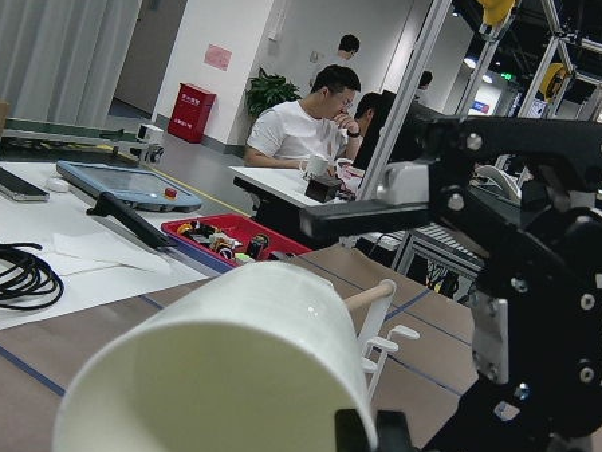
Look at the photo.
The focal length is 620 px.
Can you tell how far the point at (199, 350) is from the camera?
Roughly 8.4in
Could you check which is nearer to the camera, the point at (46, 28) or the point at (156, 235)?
The point at (156, 235)
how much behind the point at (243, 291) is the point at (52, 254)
Roughly 34.7in
